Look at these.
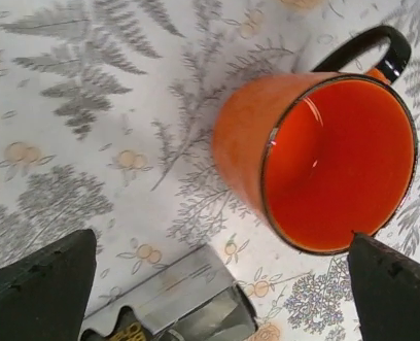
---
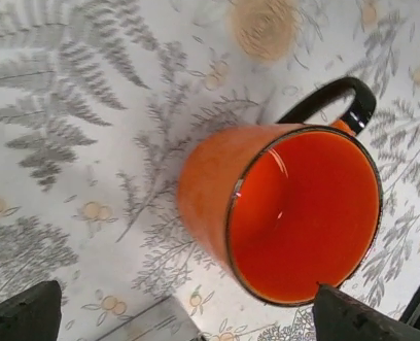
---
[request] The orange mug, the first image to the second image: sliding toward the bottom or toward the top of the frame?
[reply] Toward the bottom.
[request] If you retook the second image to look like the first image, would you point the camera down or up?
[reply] Down.
